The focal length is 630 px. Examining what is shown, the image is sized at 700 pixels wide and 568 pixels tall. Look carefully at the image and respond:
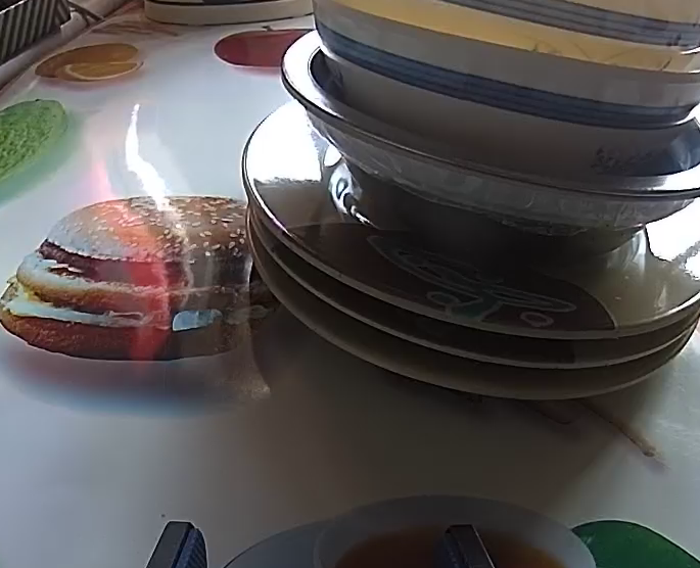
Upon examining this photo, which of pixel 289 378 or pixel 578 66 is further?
pixel 289 378

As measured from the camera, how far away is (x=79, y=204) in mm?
224

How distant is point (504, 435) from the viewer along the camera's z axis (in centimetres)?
15.0

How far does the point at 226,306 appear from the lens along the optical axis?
0.181m

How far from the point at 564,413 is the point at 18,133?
272 mm

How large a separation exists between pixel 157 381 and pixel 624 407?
126mm

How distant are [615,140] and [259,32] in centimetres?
31.4

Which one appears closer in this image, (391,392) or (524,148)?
(524,148)

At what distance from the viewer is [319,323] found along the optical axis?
15.5 centimetres

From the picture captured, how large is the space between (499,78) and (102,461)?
0.125m

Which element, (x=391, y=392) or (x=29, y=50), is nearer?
(x=391, y=392)

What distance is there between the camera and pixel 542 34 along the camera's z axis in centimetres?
11.6

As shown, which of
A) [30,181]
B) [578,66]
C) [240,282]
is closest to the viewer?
[578,66]

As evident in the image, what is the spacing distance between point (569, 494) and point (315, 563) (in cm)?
6.2

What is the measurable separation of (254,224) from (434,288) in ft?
0.178

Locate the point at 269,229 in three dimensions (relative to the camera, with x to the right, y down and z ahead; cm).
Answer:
(-2.0, -1.4, 15.8)

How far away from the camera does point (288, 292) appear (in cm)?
15.8

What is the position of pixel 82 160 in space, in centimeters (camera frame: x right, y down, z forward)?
(-11.4, -5.6, 25.1)

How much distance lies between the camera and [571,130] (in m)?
0.129

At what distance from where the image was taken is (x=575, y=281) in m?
0.146

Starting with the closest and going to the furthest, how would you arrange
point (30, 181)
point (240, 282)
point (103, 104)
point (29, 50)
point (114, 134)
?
point (240, 282) → point (30, 181) → point (114, 134) → point (103, 104) → point (29, 50)

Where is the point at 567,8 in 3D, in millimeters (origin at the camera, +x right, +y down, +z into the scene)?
(43, -56, 111)

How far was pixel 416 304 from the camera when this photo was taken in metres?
0.134
